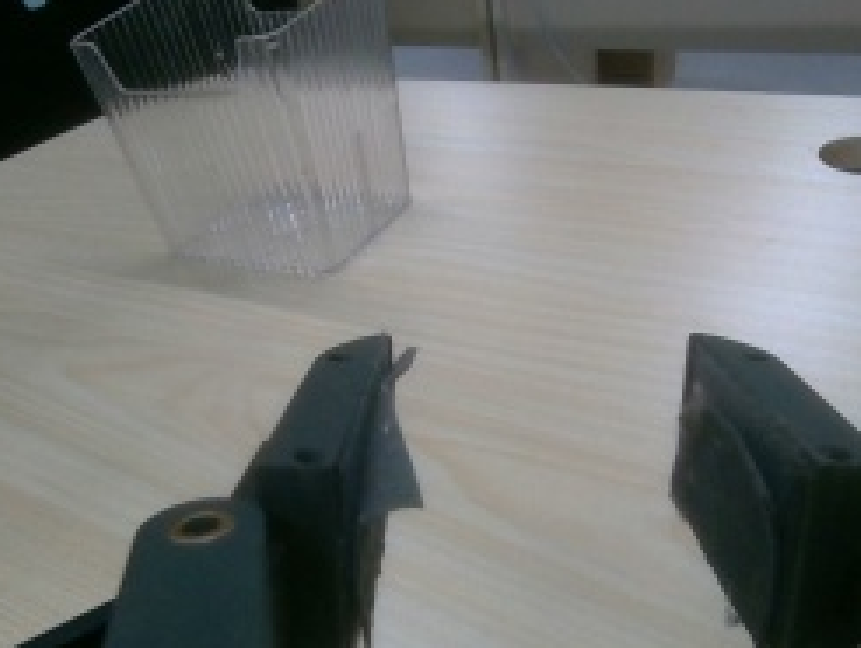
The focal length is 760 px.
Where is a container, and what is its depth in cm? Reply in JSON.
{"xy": [299, 71], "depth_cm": 29.3}
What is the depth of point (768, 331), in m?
0.27
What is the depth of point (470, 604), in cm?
19.7
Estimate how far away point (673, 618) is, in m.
0.19
